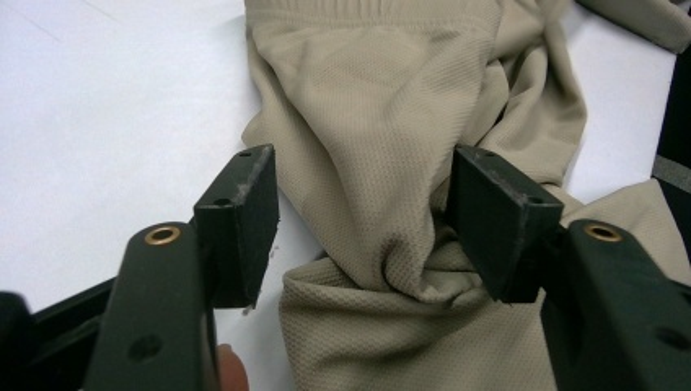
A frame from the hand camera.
> Figure out whether point (655,69) or point (484,347) is nearer the camera.
point (484,347)
> Of the two, point (12,219) and point (295,320), which one is farther back?
point (12,219)
> What's the z-distance of point (263,328) from the camera, in inches?
about 4.3 inches
> So how far away from us is point (479,342) in this picture, in inches?
about 4.2 inches
> How far is point (93,79) from point (484,347), in inches?
about 7.9 inches
> What depth would a depth sensor at the camera report for point (93,79), in inches?
about 6.6 inches
